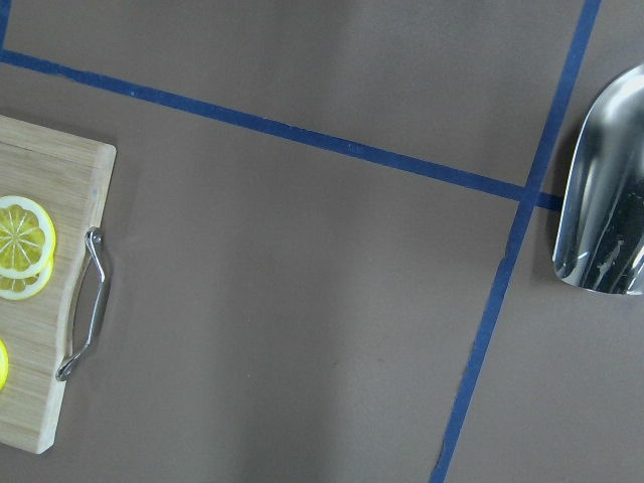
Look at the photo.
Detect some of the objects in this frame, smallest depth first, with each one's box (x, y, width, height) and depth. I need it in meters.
- metal scoop: [552, 65, 92, 230]; 0.292 m
- yellow lemon slice: [0, 196, 55, 83]; 0.327 m
- wooden tray: [0, 116, 116, 338]; 0.327 m
- yellow lemon slice: [0, 259, 53, 41]; 0.334 m
- yellow lemon slice: [0, 339, 9, 50]; 0.340 m

